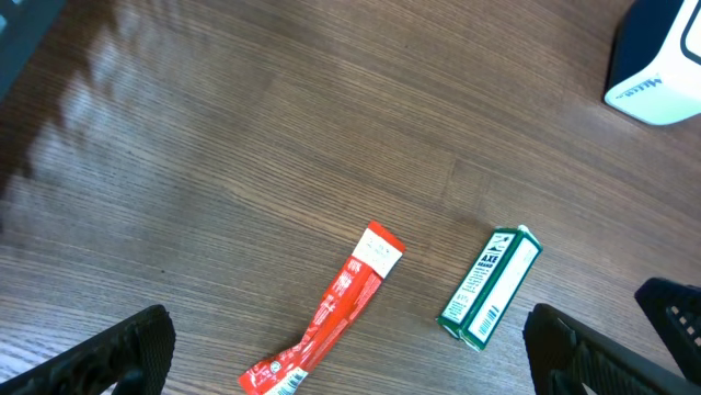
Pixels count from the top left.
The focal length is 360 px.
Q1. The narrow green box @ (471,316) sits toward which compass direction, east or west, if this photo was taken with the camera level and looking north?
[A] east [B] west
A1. [A] east

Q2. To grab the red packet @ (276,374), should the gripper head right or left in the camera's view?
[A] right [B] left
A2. [B] left

